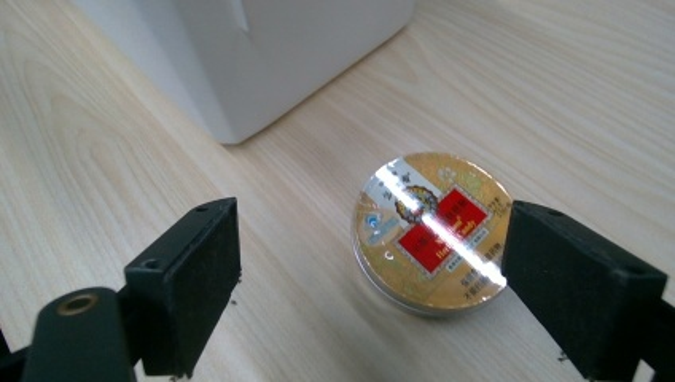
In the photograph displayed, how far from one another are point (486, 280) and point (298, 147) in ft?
0.372

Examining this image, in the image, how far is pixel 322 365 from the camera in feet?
0.461

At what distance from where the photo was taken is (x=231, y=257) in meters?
0.090

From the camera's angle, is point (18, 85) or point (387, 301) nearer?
point (387, 301)

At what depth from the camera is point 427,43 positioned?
22.7 cm

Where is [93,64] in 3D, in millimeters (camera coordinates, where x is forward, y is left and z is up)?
(223, 158, 82)

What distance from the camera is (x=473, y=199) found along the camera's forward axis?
0.149m

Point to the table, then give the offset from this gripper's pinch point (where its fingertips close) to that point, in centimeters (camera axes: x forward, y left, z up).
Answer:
(120, 144), offset (8.0, 13.0, 3.3)

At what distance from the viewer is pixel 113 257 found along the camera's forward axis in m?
0.162

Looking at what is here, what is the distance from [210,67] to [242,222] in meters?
0.072

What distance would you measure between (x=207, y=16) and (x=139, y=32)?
0.123ft

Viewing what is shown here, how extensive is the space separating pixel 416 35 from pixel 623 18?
145 mm

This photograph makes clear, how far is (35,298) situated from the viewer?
154 mm

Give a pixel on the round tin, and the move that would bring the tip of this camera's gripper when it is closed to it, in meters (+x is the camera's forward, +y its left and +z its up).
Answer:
(430, 231), offset (0.030, -0.030, -0.010)

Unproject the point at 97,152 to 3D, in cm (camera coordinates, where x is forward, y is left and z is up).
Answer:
(19.0, 13.2, 2.1)

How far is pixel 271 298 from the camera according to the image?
153 millimetres

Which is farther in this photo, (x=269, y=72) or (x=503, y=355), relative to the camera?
(x=269, y=72)

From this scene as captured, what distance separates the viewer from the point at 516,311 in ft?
0.490

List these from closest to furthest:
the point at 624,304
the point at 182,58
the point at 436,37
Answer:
1. the point at 624,304
2. the point at 182,58
3. the point at 436,37
